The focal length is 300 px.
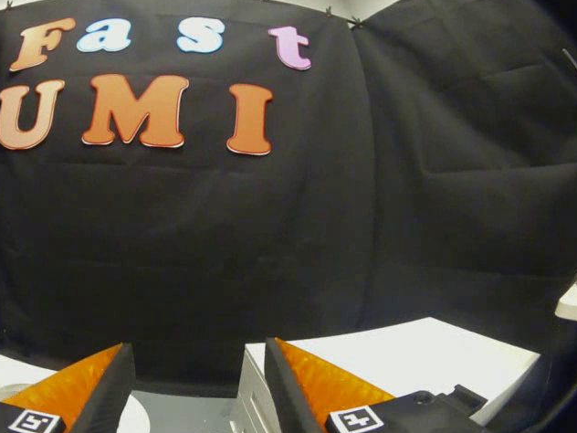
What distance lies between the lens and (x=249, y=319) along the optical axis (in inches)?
45.77

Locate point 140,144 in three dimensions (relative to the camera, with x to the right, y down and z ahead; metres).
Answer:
(-0.534, -0.317, 0.984)

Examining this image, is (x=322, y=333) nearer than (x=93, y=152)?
No

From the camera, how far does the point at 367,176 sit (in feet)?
4.018

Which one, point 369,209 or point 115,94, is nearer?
point 115,94

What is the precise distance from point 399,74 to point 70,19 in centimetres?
155.8

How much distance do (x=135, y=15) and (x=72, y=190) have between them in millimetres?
1010

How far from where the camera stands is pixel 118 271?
3.256 feet

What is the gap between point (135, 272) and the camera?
3.321 feet

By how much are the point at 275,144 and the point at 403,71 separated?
2.261ft

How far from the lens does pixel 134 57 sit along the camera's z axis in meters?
0.963

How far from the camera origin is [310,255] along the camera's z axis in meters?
1.197

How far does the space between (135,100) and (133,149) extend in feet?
0.776

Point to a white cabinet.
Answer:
(414, 362)

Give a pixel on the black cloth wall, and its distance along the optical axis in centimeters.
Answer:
[175,252], 105.1 centimeters

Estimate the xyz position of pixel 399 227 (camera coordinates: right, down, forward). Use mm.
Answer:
(442, 46, 1125)

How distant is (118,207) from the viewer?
0.975 meters

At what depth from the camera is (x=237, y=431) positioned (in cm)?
46.9
